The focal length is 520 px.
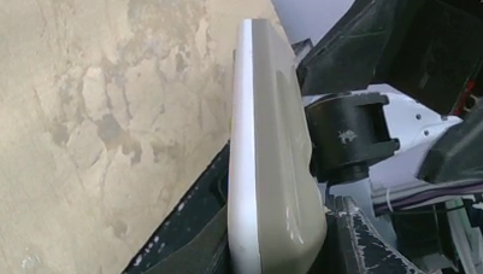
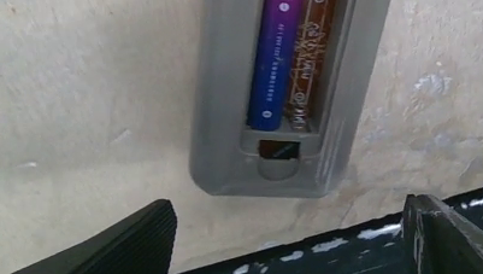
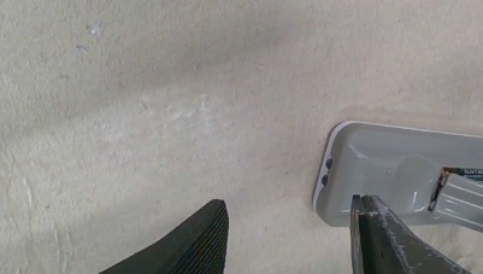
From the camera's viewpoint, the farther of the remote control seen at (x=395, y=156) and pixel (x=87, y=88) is the remote control seen at (x=395, y=156).
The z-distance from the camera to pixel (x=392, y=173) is 23 centimeters.
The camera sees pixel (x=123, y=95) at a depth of 19 centimeters.
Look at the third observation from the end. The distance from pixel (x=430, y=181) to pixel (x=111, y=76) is 32 centimeters.
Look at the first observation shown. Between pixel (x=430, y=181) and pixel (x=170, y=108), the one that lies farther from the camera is pixel (x=170, y=108).
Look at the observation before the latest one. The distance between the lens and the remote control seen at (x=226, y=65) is 14 centimeters.
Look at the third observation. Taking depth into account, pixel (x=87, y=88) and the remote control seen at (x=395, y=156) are 13 centimeters apart.
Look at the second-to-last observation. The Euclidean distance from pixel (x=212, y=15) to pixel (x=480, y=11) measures 9 centimeters.
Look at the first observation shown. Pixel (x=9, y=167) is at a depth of 34 centimeters.
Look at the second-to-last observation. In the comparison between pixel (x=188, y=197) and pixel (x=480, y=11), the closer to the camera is pixel (x=480, y=11).
